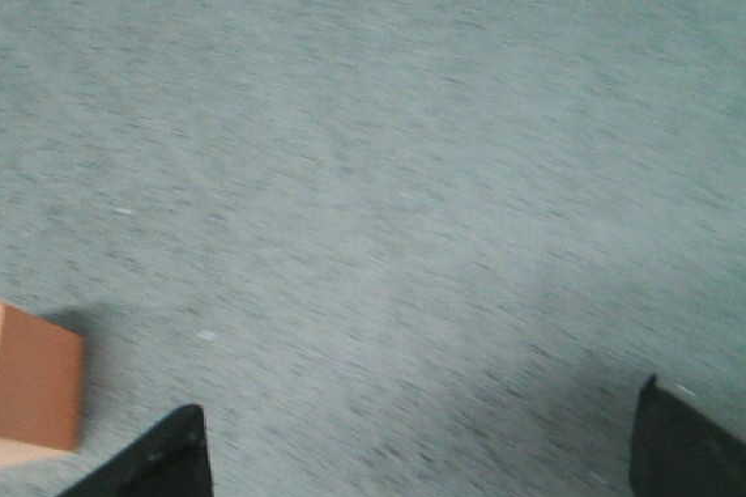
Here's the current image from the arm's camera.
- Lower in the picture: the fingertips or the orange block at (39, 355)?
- In the picture, the fingertips appear lower than the orange block at (39, 355).
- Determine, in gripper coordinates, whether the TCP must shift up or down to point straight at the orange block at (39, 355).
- It's down.
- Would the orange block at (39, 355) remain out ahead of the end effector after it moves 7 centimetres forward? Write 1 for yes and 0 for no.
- 1
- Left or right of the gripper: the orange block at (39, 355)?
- For the orange block at (39, 355), it's left.
